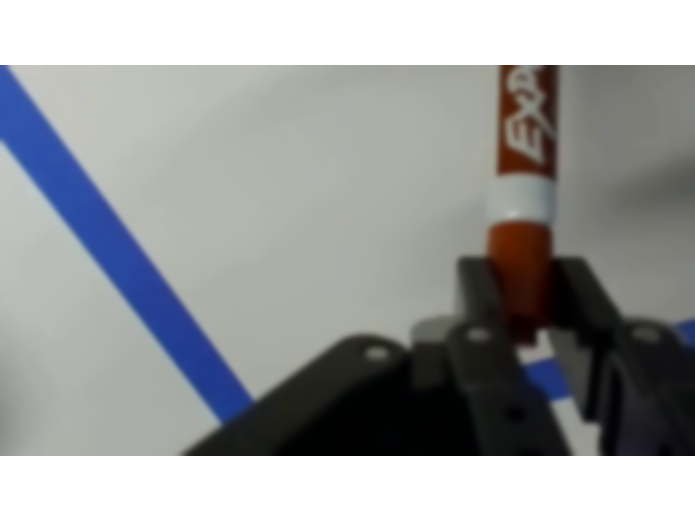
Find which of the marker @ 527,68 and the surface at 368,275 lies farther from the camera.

surface at 368,275

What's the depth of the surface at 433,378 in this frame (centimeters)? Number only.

12.3

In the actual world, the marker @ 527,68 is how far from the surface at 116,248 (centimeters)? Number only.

19.7

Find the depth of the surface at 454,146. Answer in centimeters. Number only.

25.2

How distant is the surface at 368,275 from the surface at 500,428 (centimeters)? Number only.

19.7

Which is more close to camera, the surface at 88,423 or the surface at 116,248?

surface at 116,248

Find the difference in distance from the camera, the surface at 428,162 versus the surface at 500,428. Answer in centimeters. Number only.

16.3

